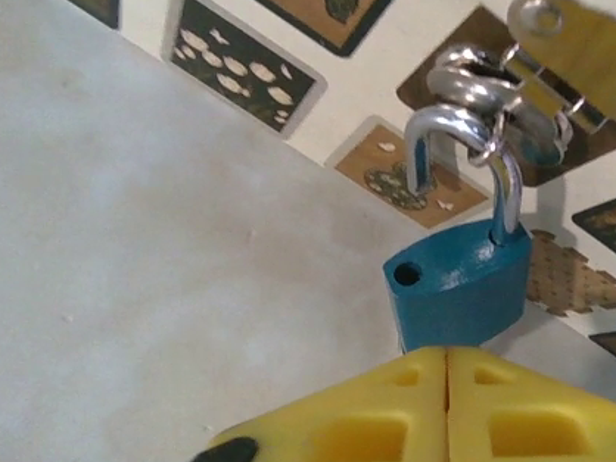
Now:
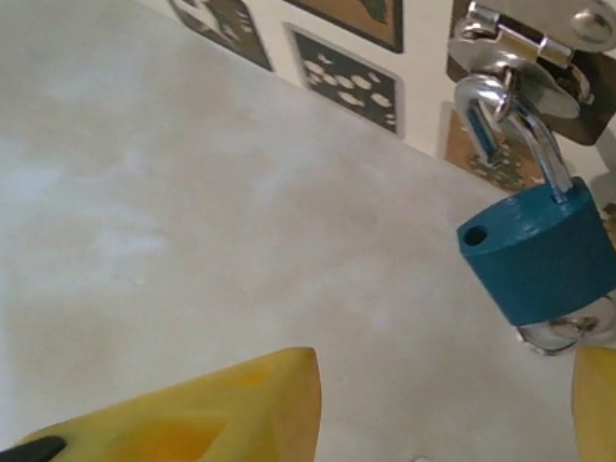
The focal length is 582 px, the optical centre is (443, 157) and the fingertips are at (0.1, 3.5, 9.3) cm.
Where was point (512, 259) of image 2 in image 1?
[446, 302]
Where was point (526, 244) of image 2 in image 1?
[463, 288]
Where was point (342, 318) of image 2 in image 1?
[209, 353]
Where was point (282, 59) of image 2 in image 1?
[143, 20]
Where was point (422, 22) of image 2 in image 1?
[397, 35]
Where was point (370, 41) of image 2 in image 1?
[306, 35]
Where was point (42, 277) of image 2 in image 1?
out of view
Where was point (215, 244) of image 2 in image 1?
[24, 259]
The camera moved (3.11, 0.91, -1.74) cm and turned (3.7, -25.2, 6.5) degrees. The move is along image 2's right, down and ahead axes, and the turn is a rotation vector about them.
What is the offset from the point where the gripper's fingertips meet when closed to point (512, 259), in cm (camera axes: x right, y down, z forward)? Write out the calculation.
In image 1: (446, 302)
Lens distortion: small
Without the rotation = (446, 302) rotated by (-3.7, 25.2, -6.5) degrees = (745, 345)
Disparity in x = 745 - 512 = 233 px
Pixels from centre = 745 - 443 = 302 px
Depth = (focal length * move right - pixels from centre * move ahead) / disparity = (582 * 3.11 - 302 * (-1.74)) / 233 = (1810.02 - (-525.48)) / 233 = 2335.5 / 233 = 10.0 cm
Right of the camera = (x - centre x) * depth / focal length = (512 - 443) * 10.0 / 582 = 1.2 cm
Down from the camera = (y - centre y) * depth / focal length = (259 - 157) * 10.0 / 582 = 1.8 cm
From the fingertips = (right, down, depth) - fingertips = (1.2, 1.8, 10.0) - (0.1, 3.5, 9.3) = (1.1, -1.7, 0.7) cm
Is that point where the fingertips would close? maybe
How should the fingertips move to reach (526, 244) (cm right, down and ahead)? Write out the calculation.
In image 1: (463, 288)
Lens distortion: small
Without the rotation = (463, 288) rotated by (-3.7, 25.2, -6.5) degrees = (765, 329)
Disparity in x = 765 - 526 = 239 px
Pixels from centre = 765 - 443 = 322 px
Depth = (focal length * move right - pixels from centre * move ahead) / disparity = (582 * 3.11 - 322 * (-1.74)) / 239 = (1810.02 - (-560.28)) / 239 = 2370.3 / 239 = 9.9 cm
Right of the camera = (x - centre x) * depth / focal length = (526 - 443) * 9.9 / 582 = 1.4 cm
Down from the camera = (y - centre y) * depth / focal length = (244 - 157) * 9.9 / 582 = 1.5 cm
From the fingertips = (right, down, depth) - fingertips = (1.4, 1.5, 9.9) - (0.1, 3.5, 9.3) = (1.3, -2.0, 0.6) cm
Is that point where the fingertips would close? maybe
